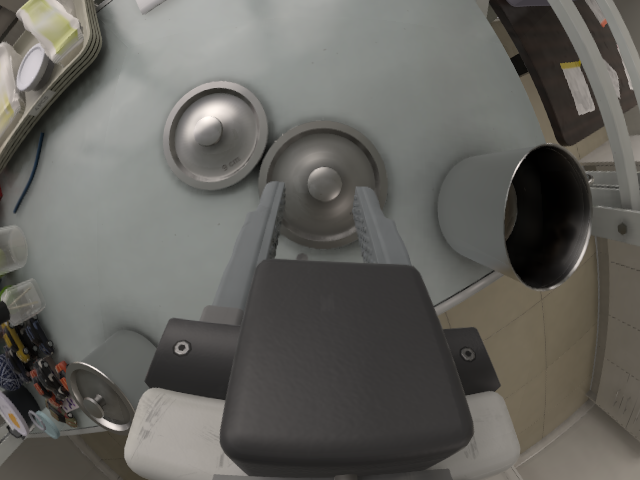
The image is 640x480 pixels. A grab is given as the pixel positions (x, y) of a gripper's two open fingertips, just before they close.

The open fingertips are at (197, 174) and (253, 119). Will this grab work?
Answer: No

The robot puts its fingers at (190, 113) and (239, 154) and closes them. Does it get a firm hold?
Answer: Yes

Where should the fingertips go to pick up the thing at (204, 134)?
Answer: [[198, 158], [227, 110]]

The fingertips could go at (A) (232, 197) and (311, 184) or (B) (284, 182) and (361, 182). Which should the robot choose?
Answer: B

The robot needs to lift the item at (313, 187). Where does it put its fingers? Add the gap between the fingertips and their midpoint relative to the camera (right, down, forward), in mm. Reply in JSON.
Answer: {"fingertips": [[310, 157], [335, 211]], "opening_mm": 48, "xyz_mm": [2, -44, 221]}

